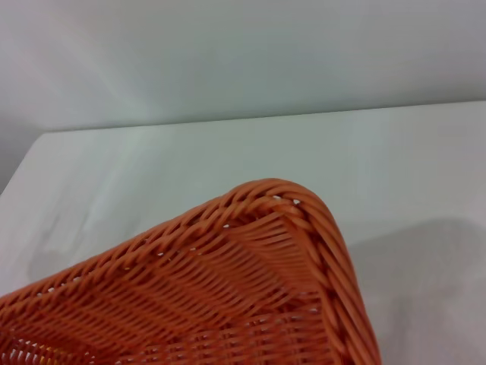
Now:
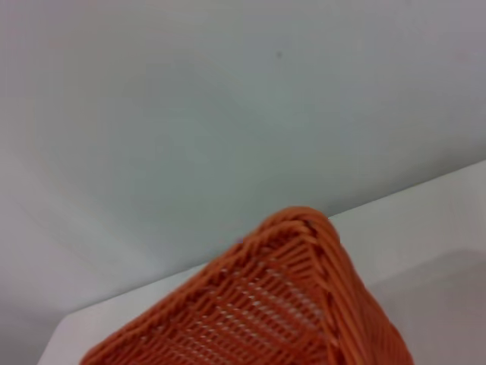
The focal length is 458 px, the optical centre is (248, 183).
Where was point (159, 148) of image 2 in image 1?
out of view
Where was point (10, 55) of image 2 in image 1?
out of view
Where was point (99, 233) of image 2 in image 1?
[89, 68]
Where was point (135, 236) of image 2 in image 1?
[128, 80]
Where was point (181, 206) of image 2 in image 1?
[184, 62]
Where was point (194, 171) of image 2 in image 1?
[209, 30]
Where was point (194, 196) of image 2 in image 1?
[202, 55]
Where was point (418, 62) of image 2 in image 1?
out of view
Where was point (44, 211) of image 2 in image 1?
[31, 33]
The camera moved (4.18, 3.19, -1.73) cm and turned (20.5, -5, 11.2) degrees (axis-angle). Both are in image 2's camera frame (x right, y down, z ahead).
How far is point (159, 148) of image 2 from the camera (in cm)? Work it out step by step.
Same point in image 1: out of view, so can't triangulate
Depth ≈ 41.5 cm
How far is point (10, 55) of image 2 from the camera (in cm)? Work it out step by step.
Same point in image 1: out of view, so can't triangulate
Depth ≈ 36.2 cm
